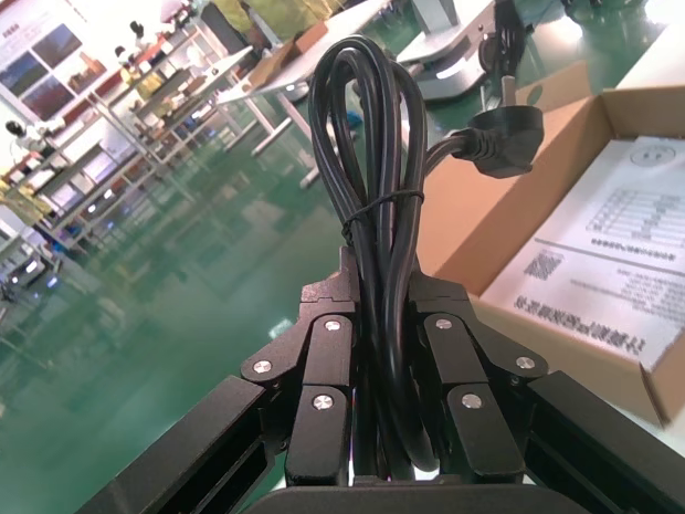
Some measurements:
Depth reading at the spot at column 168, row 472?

In camera coordinates, the spot at column 168, row 472 has a depth of 0.08 m.

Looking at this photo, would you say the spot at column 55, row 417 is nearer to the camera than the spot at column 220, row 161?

yep

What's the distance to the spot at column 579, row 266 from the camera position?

The estimated depth of the spot at column 579, row 266 from the camera is 0.35 m.

